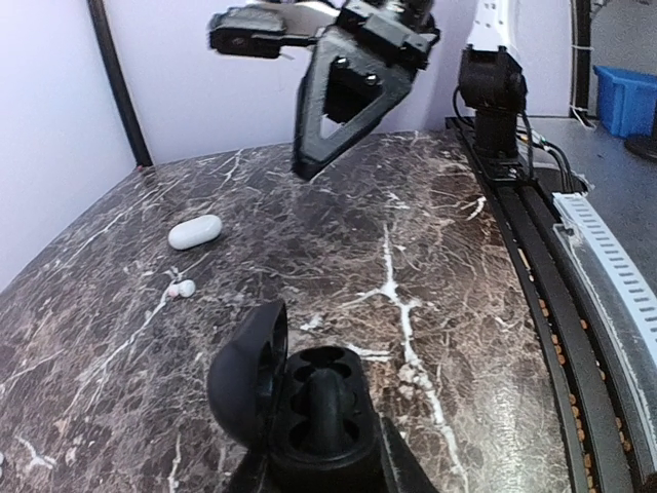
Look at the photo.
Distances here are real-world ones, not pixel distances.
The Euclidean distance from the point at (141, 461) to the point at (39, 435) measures 0.116 m.
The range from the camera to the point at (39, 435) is 0.199 m.
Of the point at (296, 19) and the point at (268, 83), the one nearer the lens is the point at (296, 19).
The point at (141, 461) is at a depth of 0.185 m.
